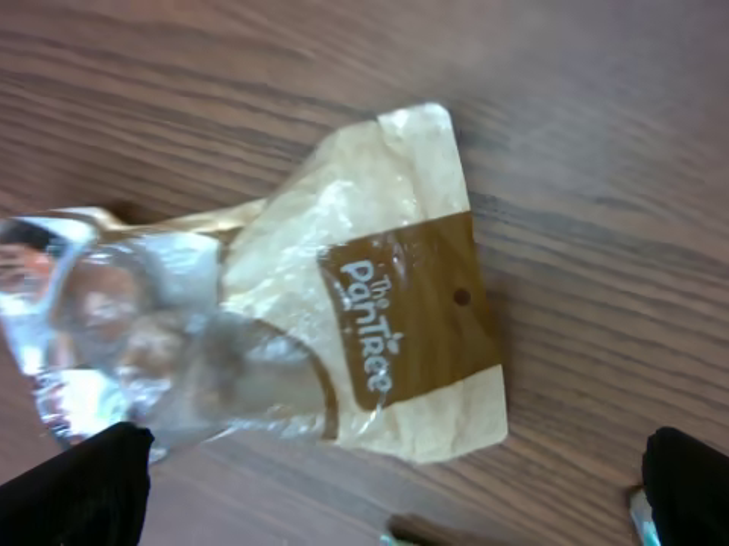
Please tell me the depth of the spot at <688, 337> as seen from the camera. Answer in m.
0.213 meters.
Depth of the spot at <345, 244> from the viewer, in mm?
194 millimeters.
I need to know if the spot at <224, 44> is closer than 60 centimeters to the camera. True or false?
True.
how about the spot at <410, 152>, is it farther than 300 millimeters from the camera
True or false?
False.
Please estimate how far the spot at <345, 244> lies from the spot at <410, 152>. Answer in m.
0.044 meters.
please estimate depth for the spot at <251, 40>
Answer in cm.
22.4 centimeters.
